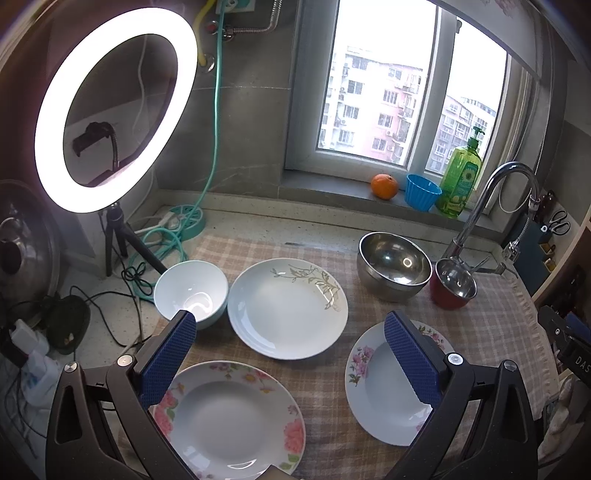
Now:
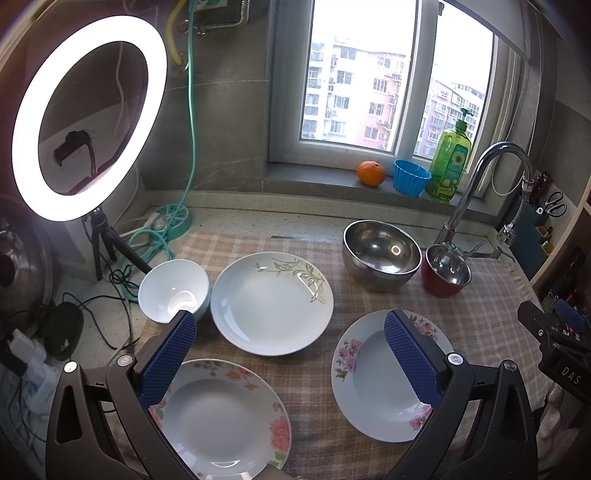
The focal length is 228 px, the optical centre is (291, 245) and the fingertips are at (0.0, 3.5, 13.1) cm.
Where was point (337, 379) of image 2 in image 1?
[351, 384]
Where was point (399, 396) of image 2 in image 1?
[408, 403]
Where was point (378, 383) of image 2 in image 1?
[389, 391]
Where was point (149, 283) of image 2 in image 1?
[165, 282]
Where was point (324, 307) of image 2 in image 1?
[338, 314]
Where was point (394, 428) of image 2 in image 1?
[403, 432]
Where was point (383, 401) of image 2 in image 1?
[394, 408]
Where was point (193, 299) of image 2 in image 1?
[209, 300]
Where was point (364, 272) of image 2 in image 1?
[377, 282]
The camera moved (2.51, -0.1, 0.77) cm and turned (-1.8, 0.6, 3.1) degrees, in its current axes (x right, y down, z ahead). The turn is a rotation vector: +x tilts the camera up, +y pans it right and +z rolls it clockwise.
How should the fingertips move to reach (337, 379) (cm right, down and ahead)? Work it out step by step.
Same point in image 1: (351, 384)
Lens distortion: too large to triangulate
Depth by eye ≈ 24.0 cm
Right of the camera ≈ 5.7 cm
Down from the camera ≈ 16.5 cm
From the fingertips = (right, down, depth) − fingertips = (5.7, 16.5, 24.0) − (0.0, 3.5, 13.1) = (5.7, 13.0, 10.9) cm
Would closing now pinch that exact spot? no
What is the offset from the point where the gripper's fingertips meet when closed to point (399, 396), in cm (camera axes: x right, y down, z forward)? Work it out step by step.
Same point in image 1: (408, 403)
Lens distortion: too large to triangulate
Depth by eye ≈ 23.4 cm
Right of the camera ≈ 14.8 cm
Down from the camera ≈ 20.7 cm
From the fingertips = (right, down, depth) − fingertips = (14.8, 20.7, 23.4) − (0.0, 3.5, 13.1) = (14.8, 17.2, 10.3) cm
Would closing now pinch that exact spot? no
